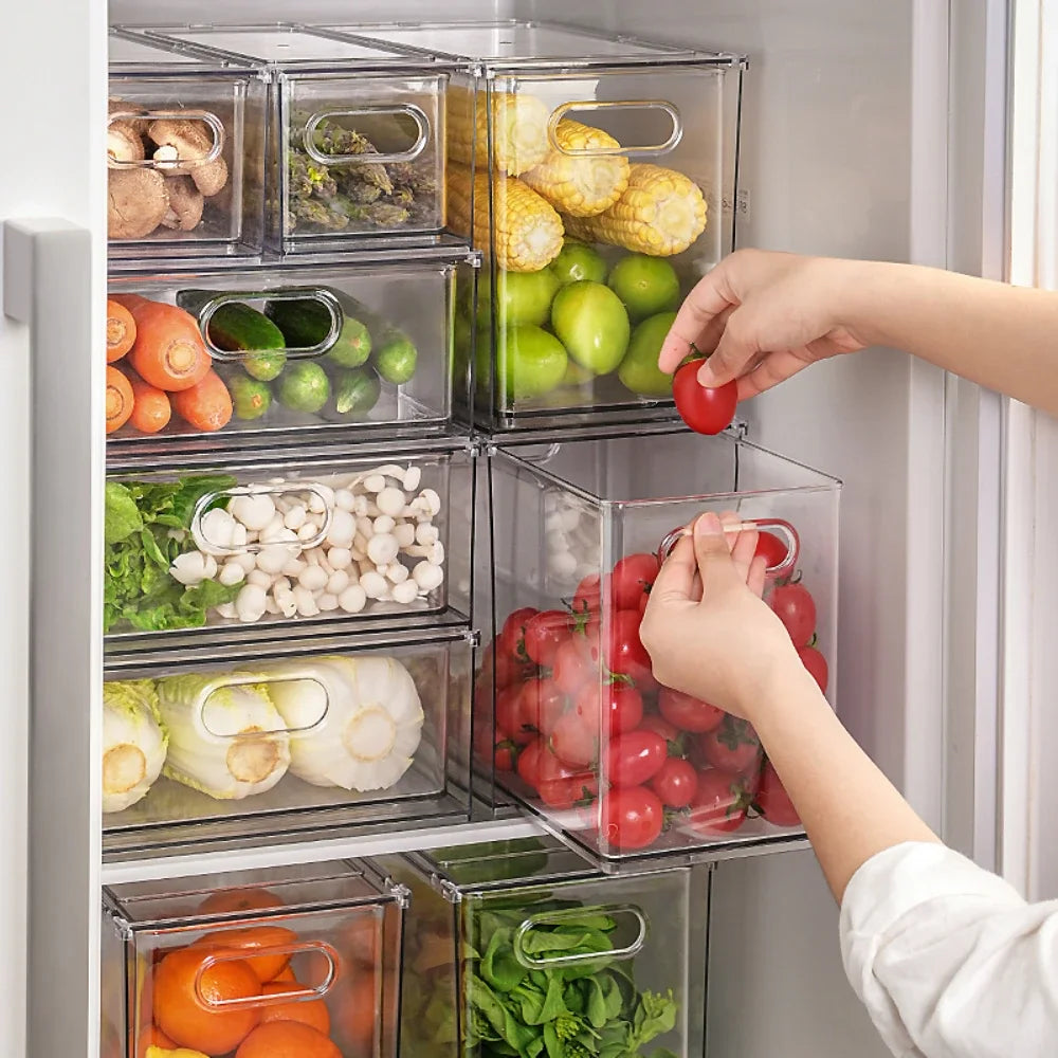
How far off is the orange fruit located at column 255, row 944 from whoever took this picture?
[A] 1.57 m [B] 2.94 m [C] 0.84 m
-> [A]
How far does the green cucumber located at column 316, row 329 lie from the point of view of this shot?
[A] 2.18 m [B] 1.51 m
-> [B]
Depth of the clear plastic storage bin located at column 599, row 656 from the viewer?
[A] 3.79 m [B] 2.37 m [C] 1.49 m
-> [C]
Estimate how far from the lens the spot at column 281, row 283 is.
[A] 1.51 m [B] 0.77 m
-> [A]
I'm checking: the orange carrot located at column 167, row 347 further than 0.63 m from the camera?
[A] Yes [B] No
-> [A]
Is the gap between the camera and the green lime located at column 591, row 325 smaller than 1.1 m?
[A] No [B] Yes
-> [A]
